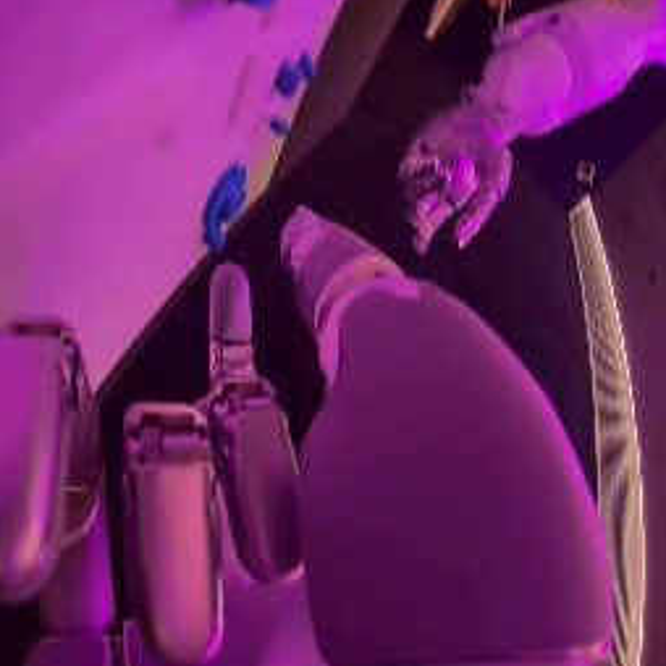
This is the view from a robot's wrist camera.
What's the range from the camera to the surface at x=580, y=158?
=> From the viewpoint of this photo, the surface at x=580, y=158 is 232.5 centimeters away.
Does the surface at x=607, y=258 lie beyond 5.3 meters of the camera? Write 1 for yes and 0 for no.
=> 0
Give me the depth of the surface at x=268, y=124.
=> Along the camera's viewing axis, the surface at x=268, y=124 is 34.5 centimeters out.
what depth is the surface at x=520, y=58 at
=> Measured from the camera, the surface at x=520, y=58 is 31.9 centimeters away.
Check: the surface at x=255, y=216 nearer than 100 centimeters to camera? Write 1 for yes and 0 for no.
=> 1
